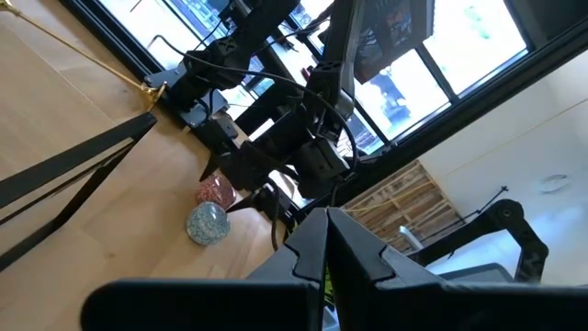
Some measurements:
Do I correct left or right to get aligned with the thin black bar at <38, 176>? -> left
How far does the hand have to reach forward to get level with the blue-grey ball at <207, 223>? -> 28cm
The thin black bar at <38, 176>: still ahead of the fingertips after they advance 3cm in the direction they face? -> yes
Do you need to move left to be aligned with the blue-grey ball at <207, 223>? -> yes
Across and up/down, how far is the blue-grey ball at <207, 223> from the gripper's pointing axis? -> 14cm left, then 17cm down
